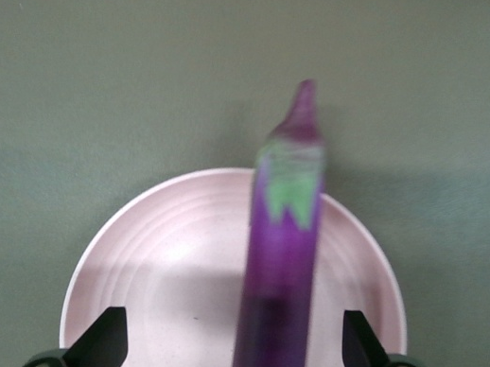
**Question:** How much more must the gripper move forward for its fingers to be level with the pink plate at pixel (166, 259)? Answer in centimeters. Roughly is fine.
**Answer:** Around 7cm

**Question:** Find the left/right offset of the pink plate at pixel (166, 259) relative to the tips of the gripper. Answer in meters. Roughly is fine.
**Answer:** Left 0.05m

